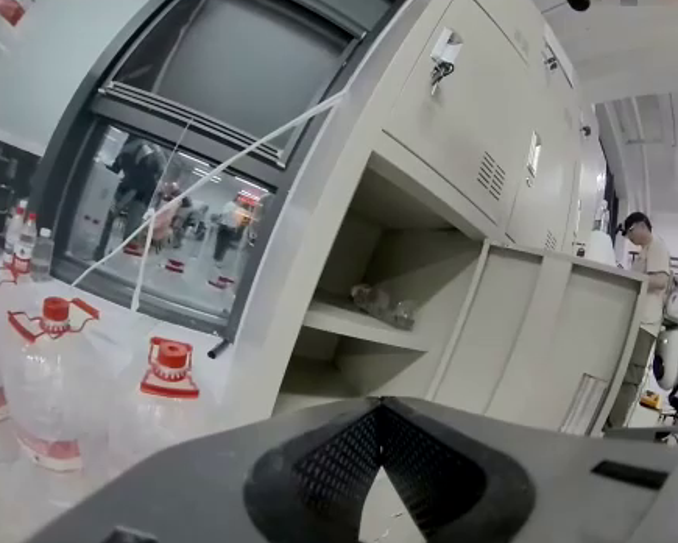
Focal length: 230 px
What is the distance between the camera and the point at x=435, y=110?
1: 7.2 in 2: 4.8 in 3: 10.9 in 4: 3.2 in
3
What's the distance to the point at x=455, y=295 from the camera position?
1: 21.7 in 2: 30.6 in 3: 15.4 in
3
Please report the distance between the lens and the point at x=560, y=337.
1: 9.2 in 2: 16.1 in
1
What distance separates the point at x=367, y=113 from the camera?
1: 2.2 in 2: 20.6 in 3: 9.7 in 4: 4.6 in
3
